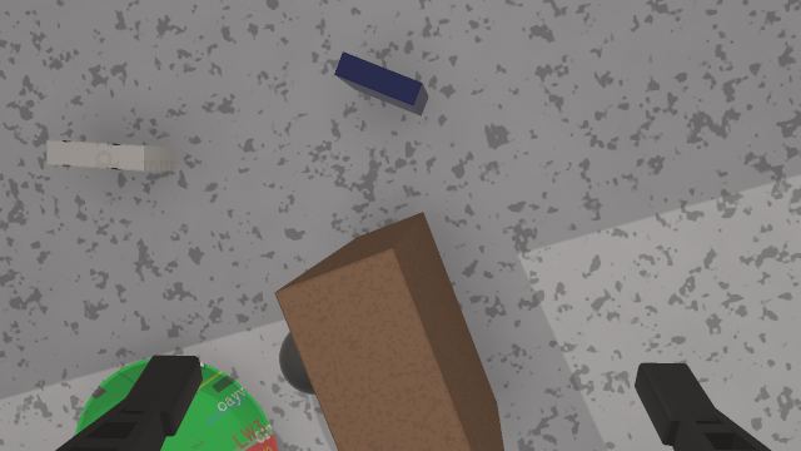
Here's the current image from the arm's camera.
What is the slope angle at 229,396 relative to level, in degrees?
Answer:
23
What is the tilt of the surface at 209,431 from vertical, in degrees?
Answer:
90
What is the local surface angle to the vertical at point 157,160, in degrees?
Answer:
0
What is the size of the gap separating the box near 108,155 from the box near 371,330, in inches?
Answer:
4.7
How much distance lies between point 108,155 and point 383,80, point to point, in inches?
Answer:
6.4
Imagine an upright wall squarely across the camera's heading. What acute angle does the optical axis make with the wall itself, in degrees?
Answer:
8
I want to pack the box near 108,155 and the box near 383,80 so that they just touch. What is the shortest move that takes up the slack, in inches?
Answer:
4.6
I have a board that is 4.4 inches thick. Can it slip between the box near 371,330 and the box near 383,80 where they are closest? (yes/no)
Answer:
no
